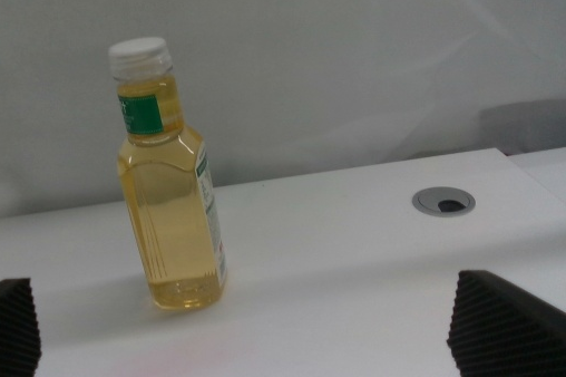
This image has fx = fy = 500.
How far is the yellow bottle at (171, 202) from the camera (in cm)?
37.3
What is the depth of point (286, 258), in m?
0.44
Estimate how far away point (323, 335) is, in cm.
35.2
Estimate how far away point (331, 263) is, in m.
0.42
